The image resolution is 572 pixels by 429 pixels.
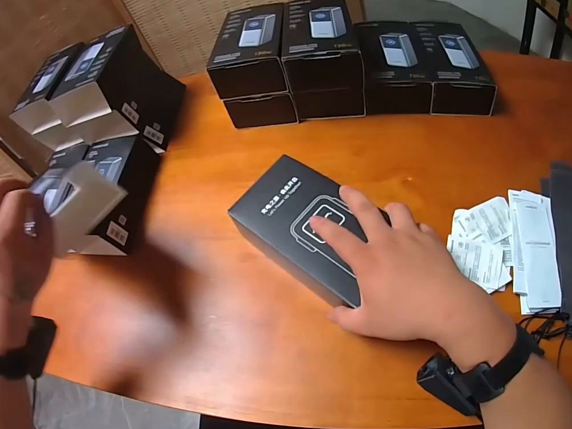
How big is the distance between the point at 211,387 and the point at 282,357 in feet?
0.286

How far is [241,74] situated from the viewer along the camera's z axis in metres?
0.445

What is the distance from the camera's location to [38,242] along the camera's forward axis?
0.262 meters

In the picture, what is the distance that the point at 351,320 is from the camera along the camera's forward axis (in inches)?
11.92

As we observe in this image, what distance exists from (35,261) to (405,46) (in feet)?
1.865

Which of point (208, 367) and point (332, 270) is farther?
point (208, 367)

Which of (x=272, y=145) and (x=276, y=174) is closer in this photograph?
(x=276, y=174)

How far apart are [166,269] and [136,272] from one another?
0.149ft

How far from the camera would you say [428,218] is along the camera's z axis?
15.82 inches

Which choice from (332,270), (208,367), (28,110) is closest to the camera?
(332,270)

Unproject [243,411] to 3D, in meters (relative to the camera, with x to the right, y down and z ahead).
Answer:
(-0.039, 0.208, 0.330)

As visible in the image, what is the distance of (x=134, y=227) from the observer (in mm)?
478

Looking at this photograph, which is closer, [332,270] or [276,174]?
[332,270]

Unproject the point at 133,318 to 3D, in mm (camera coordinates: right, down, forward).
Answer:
(-193, 133, 407)

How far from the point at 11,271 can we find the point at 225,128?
0.396 m

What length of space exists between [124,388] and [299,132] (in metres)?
0.428

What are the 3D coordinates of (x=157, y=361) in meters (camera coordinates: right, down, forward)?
(-0.150, 0.176, 0.375)

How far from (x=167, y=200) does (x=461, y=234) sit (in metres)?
0.398

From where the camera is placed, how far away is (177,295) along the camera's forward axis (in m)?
0.415

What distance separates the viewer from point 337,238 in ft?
1.074

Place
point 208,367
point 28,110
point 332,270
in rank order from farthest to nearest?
point 28,110 → point 208,367 → point 332,270

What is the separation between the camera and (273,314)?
38.3 cm

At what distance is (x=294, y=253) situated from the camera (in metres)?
0.352
